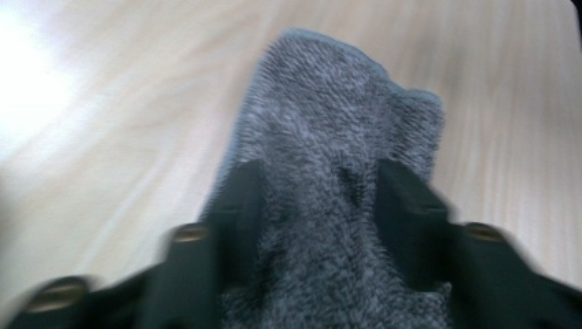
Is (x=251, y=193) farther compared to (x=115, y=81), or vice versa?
(x=115, y=81)

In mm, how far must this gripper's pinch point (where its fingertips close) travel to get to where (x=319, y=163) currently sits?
25

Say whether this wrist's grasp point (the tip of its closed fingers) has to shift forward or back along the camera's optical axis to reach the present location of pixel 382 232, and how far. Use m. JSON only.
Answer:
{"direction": "back", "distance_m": 0.023}

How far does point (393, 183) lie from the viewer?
0.087 m

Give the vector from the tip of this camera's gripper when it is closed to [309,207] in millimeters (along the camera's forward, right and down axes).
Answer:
(10, -2, 10)

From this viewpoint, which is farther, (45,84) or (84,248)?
(45,84)

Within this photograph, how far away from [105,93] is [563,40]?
0.352 metres

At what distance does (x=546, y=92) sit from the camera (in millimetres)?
215

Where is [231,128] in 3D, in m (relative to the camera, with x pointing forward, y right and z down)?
(0.164, -0.033, -0.020)

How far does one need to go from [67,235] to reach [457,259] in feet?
0.477

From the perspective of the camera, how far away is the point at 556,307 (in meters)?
0.049

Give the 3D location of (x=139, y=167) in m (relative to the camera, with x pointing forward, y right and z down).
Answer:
(0.145, -0.074, 0.002)

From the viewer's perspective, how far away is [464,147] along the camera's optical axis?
0.586 feet

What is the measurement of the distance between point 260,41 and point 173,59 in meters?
0.058

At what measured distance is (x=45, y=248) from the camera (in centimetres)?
12.2

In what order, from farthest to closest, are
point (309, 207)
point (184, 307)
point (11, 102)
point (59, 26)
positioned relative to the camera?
point (59, 26) → point (11, 102) → point (309, 207) → point (184, 307)

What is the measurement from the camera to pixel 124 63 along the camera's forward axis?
17.7 cm

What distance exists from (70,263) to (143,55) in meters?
0.125

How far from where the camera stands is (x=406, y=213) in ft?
0.252

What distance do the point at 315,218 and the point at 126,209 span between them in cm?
8.5

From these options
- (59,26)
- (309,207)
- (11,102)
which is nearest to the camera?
(309,207)

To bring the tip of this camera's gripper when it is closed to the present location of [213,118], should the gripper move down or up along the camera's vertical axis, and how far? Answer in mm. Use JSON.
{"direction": "up", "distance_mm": 33}

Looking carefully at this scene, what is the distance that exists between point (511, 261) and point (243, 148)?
10.2 centimetres

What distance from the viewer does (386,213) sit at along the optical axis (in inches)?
3.49

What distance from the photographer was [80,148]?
146mm

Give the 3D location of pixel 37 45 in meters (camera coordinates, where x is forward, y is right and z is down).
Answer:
(0.176, -0.151, -0.071)

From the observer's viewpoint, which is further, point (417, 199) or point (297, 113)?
point (297, 113)
